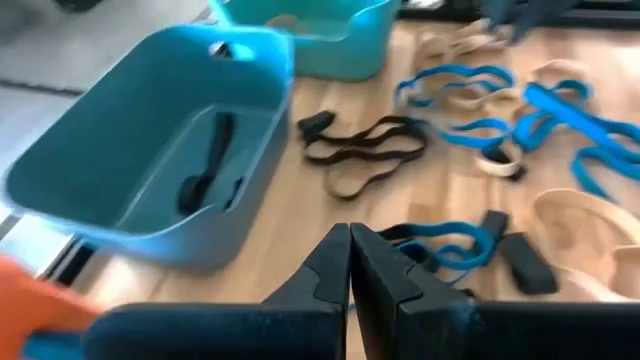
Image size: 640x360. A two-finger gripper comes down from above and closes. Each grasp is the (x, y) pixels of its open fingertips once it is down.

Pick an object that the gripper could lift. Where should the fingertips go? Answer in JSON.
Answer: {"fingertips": [[445, 216], [473, 285]]}

